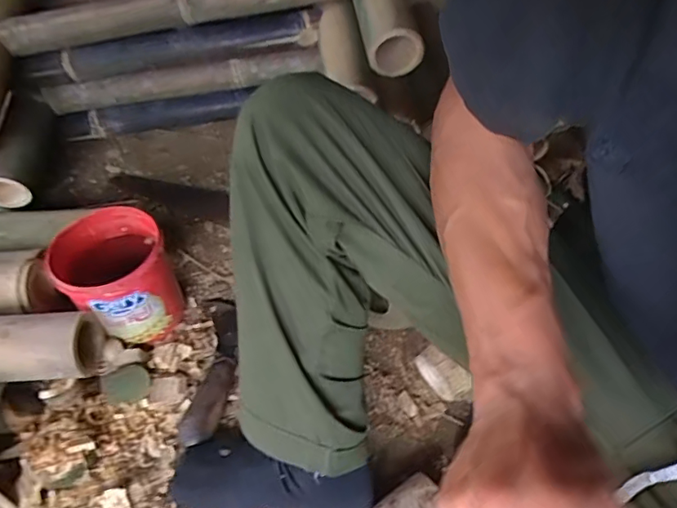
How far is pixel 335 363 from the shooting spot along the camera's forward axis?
517 millimetres

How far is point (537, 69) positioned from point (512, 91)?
0.020m

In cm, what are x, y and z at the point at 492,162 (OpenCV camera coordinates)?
(9.8, -5.8, 34.2)

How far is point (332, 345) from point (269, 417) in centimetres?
11.3

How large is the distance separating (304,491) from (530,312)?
0.363 meters

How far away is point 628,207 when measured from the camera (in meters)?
0.317

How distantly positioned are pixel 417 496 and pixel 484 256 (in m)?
0.350

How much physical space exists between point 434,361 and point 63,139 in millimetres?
763

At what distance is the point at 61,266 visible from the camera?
29.53 inches

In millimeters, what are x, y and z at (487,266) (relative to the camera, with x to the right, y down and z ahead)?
(90, 8, 323)

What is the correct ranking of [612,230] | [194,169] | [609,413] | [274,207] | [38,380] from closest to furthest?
1. [612,230]
2. [609,413]
3. [274,207]
4. [38,380]
5. [194,169]

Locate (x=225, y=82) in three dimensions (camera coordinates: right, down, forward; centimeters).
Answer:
(-19.6, -29.8, 92.7)

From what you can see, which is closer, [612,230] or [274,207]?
[612,230]

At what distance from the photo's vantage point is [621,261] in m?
0.335

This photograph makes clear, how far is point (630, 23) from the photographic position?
25.7 cm

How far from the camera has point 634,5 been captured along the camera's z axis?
0.823 feet

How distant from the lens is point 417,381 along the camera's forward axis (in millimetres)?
706

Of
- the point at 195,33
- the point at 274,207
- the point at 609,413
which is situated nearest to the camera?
the point at 609,413

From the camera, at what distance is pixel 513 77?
0.306 metres

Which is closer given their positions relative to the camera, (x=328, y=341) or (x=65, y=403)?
(x=328, y=341)

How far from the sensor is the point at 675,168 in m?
0.280
